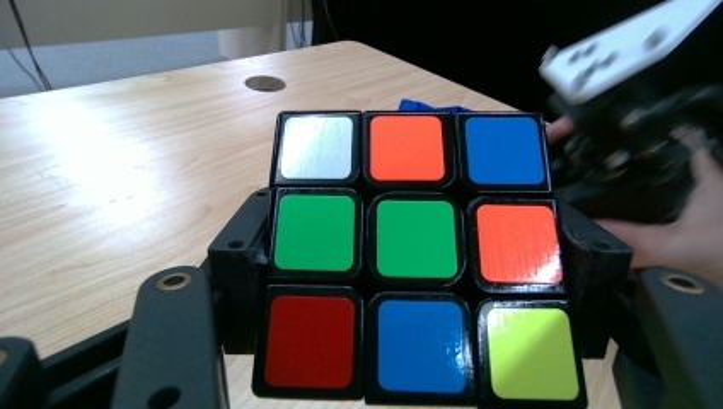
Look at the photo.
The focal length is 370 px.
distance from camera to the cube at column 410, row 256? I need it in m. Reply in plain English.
From the lens, the cube at column 410, row 256 is about 0.077 m away.
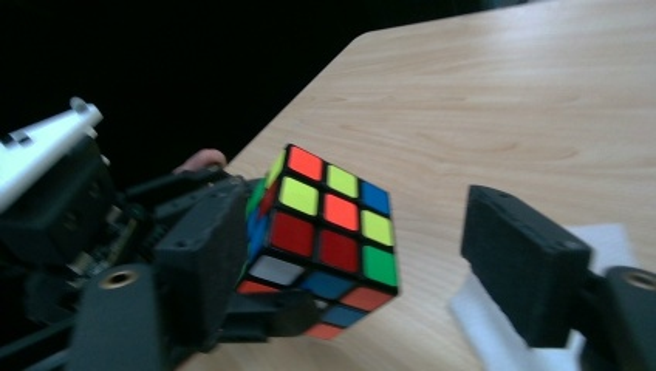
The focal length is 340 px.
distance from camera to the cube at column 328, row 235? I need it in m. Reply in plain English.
From the lens, the cube at column 328, row 235 is about 0.134 m away.
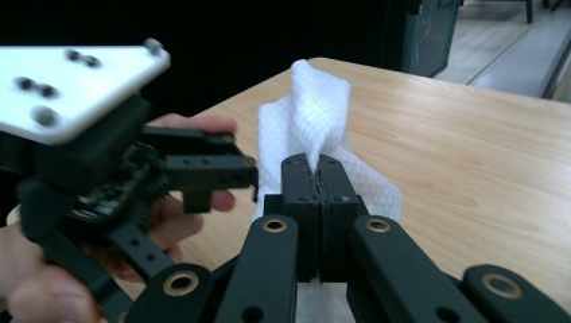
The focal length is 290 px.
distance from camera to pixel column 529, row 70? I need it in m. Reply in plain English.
From the lens, pixel column 529, row 70 is about 1.795 m away.
